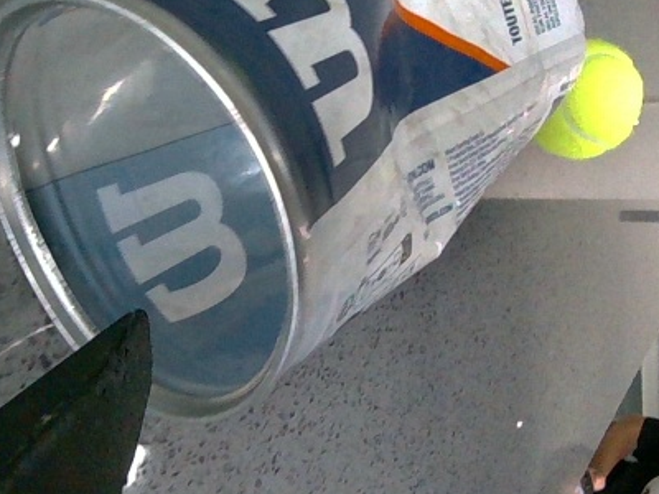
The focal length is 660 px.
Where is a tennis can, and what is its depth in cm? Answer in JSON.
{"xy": [257, 60], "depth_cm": 9.7}
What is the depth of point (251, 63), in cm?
9.6
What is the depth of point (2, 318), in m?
0.129
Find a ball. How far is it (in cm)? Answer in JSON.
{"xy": [597, 117], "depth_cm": 34.8}
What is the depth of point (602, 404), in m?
0.553
